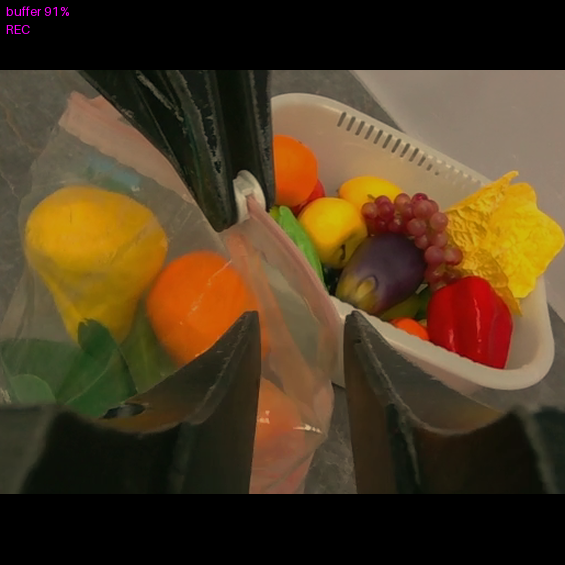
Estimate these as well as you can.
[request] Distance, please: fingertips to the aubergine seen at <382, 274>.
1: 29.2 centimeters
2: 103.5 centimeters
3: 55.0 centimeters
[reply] 1: 29.2 centimeters
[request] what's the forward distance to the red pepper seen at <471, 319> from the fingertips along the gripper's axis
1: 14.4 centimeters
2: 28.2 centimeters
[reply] 1: 14.4 centimeters
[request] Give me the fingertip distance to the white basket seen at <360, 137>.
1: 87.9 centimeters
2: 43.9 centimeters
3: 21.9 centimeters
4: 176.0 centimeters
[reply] 2: 43.9 centimeters
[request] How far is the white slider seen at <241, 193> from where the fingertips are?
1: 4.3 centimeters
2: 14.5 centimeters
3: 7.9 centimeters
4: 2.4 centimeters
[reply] 1: 4.3 centimeters
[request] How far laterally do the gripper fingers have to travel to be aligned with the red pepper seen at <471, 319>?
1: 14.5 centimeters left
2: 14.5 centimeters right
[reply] 2: 14.5 centimeters right
